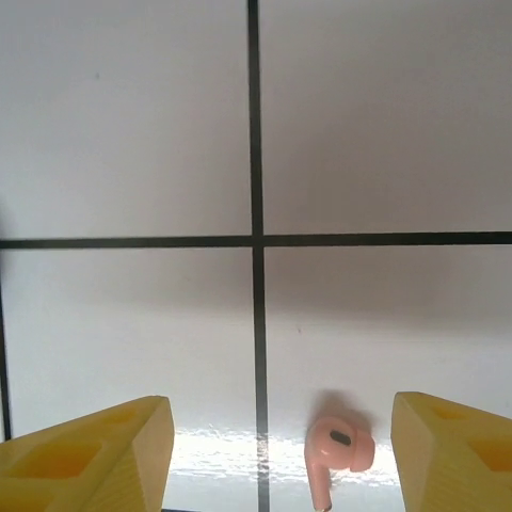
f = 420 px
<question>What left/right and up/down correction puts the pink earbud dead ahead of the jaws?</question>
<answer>1.8 cm right, 3.7 cm down</answer>
